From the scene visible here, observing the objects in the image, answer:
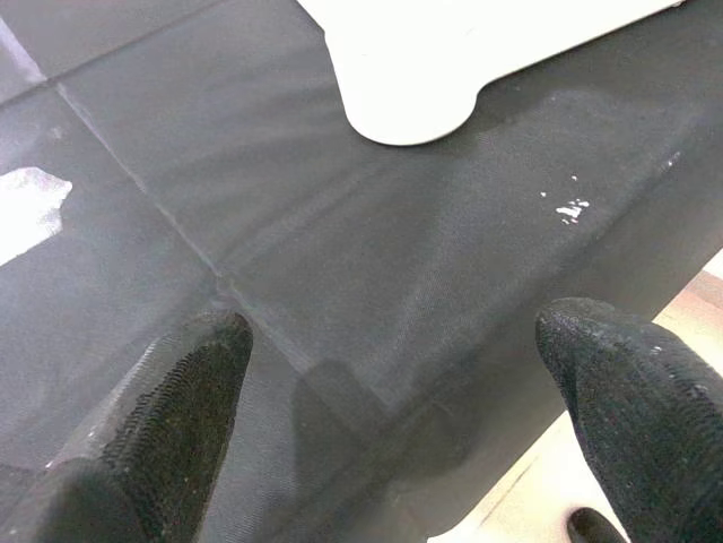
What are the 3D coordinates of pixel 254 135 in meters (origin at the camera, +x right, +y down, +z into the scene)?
(-0.052, -0.065, 0.216)

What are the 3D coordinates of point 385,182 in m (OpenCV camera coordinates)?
(0.009, -0.039, 0.199)

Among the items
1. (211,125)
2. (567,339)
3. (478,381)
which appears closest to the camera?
(567,339)

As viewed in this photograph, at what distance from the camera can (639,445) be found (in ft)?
0.222

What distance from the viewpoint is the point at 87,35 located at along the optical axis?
27.2 centimetres

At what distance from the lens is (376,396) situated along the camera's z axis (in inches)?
6.20

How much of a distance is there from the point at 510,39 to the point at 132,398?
214 millimetres

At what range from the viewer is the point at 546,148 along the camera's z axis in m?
0.203

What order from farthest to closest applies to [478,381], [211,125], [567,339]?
[211,125]
[478,381]
[567,339]

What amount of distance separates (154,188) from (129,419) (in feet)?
0.547

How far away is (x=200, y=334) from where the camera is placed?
3.27 inches

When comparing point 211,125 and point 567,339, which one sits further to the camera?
point 211,125

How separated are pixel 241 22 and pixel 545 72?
0.557ft

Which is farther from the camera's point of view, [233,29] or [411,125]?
[233,29]

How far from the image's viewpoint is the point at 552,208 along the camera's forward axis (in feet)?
0.621

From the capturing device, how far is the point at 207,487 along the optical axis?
0.259 feet

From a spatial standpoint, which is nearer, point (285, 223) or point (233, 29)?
point (285, 223)

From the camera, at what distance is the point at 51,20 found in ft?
0.934

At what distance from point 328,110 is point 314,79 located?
0.023m

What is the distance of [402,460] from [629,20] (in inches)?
9.16

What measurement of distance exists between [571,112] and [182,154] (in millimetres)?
180

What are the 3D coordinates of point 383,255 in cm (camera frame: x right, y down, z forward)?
(0.7, -0.7, 18.3)

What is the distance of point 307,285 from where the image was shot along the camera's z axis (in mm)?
178
